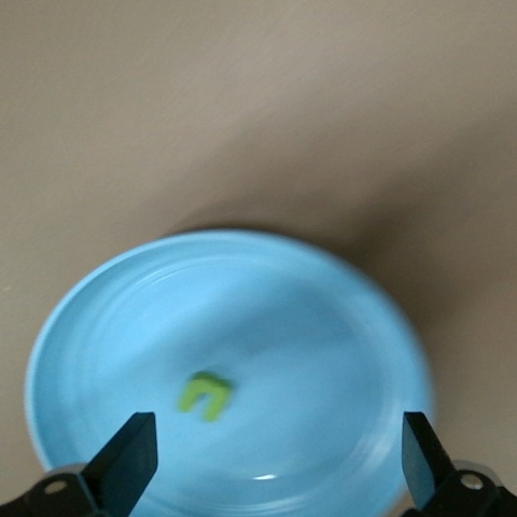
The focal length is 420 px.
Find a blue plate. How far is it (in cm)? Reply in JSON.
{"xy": [278, 368], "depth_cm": 21.6}
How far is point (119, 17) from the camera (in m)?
0.174
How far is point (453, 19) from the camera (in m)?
0.178
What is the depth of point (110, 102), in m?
0.183
